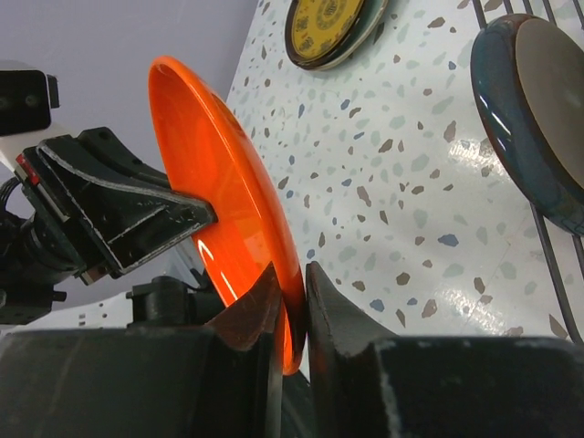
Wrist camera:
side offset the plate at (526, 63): right by 0.116 m
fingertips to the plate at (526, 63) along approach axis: 0.095 m
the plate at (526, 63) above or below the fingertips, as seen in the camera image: above
